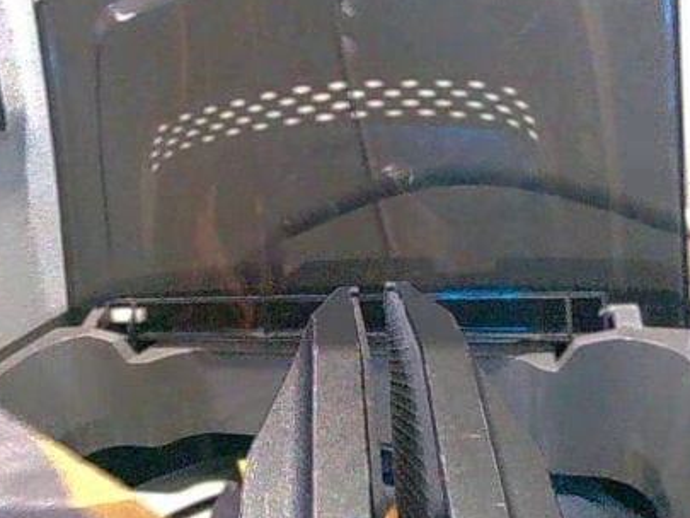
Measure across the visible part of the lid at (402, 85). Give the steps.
Actual size ~ 41.3 cm
Opposite edges: (50, 96), (676, 78)
Apparent size = sqrt((676 - 50)**2 + (96 - 78)**2) = 626 px
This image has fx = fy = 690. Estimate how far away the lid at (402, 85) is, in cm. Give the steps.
Depth = focal length * actual size / apparent size = 690 * 41.3 / 626 = 45.5 cm
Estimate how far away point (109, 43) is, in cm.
48.5
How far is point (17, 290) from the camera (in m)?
0.685
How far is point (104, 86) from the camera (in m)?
0.493
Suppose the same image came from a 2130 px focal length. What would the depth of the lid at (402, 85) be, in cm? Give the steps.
Depth = focal length * actual size / apparent size = 2130 * 41.3 / 626 = 140.5 cm
